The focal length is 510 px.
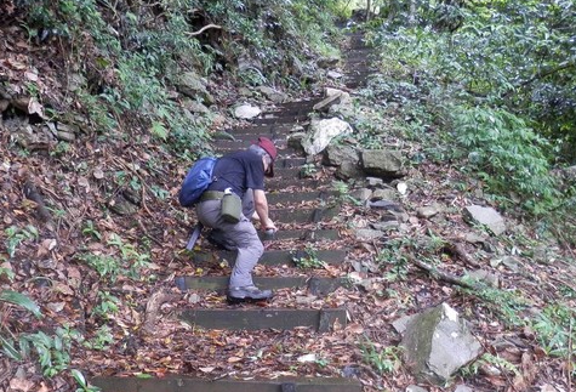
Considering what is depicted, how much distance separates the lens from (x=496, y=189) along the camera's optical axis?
721 cm

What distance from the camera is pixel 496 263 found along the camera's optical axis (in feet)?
18.1

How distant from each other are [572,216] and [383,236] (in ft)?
11.8

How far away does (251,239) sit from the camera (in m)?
5.01

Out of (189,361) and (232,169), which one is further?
(232,169)

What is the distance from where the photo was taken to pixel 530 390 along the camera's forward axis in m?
3.93

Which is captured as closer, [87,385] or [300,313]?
[87,385]

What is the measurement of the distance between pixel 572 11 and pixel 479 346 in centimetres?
781

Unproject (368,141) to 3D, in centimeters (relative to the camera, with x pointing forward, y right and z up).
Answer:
(769, 121, 82)

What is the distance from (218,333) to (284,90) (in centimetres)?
907

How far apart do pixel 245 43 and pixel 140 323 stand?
905 cm

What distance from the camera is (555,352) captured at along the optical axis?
4266 mm

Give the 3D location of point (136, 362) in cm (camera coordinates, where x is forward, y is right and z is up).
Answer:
(392, -117, -128)

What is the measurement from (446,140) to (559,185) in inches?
77.5

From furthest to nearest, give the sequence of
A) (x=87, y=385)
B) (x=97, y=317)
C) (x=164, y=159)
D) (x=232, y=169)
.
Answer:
1. (x=164, y=159)
2. (x=232, y=169)
3. (x=97, y=317)
4. (x=87, y=385)

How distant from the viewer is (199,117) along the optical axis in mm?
9180

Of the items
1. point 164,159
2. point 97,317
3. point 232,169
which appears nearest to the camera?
point 97,317

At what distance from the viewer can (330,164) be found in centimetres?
744

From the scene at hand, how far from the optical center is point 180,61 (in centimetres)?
993

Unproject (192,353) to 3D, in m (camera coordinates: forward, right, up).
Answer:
(4.12, -0.77, -1.27)

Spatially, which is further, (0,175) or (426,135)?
(426,135)

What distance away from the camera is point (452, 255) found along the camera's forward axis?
543cm

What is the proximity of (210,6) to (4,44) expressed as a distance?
6434mm
